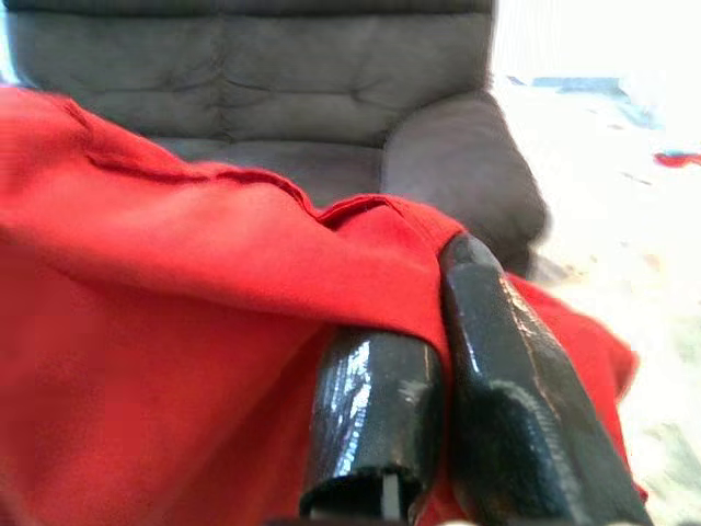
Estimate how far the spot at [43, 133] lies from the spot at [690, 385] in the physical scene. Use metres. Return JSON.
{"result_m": 1.288}
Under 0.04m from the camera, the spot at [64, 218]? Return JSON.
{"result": false}
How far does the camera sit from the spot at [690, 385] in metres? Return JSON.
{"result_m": 1.005}
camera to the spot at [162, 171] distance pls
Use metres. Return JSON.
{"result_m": 0.104}
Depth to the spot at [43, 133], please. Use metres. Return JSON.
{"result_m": 0.097}
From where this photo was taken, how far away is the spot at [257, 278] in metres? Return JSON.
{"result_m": 0.067}
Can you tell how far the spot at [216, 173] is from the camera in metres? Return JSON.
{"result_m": 0.102}
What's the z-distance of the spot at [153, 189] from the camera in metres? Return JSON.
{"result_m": 0.099}
